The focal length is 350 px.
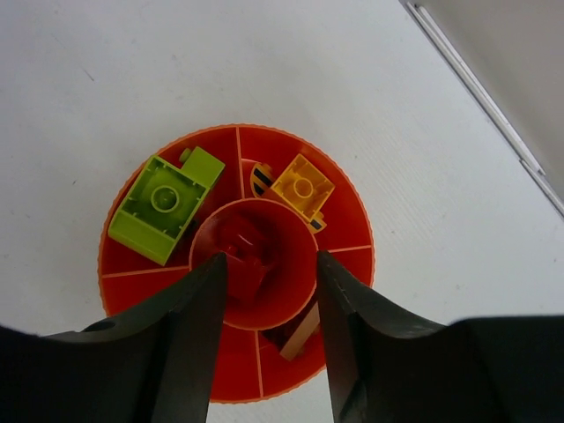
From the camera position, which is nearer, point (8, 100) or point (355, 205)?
point (355, 205)

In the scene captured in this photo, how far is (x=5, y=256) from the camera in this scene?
0.784ft

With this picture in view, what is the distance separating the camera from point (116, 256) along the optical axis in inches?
6.93

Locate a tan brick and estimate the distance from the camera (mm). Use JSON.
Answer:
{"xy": [298, 336], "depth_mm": 208}

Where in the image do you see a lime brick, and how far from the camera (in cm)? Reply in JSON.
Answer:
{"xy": [164, 207], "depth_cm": 17.0}

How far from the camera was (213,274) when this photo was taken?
0.12 m

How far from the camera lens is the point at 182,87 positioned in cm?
27.8

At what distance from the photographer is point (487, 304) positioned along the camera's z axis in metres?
0.34

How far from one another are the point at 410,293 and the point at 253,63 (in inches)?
9.72

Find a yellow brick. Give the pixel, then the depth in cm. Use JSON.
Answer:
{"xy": [302, 187], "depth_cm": 21.4}

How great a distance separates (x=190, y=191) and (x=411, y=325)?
5.08 inches

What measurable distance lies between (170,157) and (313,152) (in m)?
0.08

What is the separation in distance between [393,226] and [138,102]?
0.24 m

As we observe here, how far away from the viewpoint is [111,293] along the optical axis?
170mm

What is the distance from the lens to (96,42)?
26.4 centimetres

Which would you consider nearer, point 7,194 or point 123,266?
point 123,266

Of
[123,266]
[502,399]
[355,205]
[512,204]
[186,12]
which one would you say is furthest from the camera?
[512,204]

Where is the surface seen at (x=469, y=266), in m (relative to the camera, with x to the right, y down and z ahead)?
(0.180, 0.051, 0.336)

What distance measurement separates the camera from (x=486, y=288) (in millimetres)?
339

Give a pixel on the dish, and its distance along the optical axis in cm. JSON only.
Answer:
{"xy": [363, 231], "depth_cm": 20.7}

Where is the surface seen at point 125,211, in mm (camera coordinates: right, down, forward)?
(-74, -1, 163)
